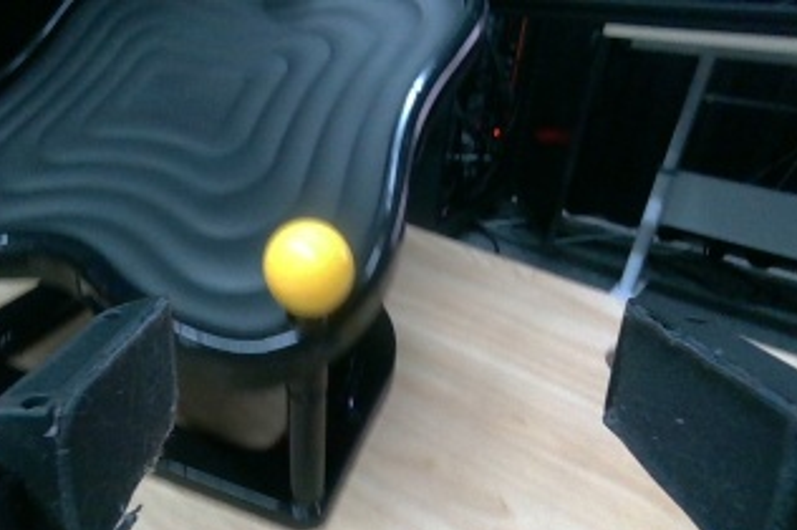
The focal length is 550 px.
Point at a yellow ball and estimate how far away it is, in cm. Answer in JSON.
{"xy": [308, 271], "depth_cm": 18.0}
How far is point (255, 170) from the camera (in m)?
0.26
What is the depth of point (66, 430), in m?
0.06
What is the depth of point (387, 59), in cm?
27.8
